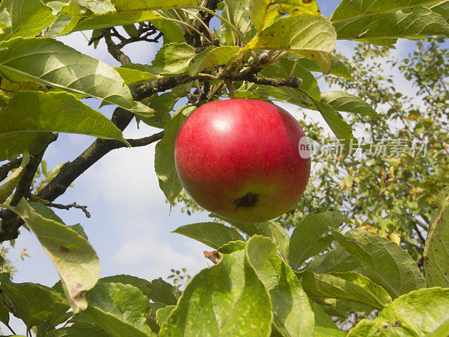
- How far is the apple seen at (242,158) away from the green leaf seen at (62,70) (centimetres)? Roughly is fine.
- Just about 11 centimetres.
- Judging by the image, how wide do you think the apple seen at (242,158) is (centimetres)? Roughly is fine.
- About 8 centimetres, judging by the image.
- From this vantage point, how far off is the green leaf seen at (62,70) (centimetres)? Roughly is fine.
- Around 31 centimetres.
